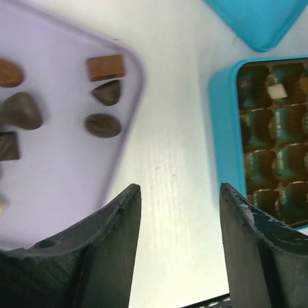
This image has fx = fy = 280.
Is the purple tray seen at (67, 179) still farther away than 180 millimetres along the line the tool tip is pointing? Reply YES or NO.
NO
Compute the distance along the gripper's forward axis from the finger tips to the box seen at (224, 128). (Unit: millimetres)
Approx. 120 millimetres
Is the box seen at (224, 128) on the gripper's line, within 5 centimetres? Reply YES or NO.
NO
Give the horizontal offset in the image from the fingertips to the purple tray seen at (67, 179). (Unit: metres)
0.113 metres to the left
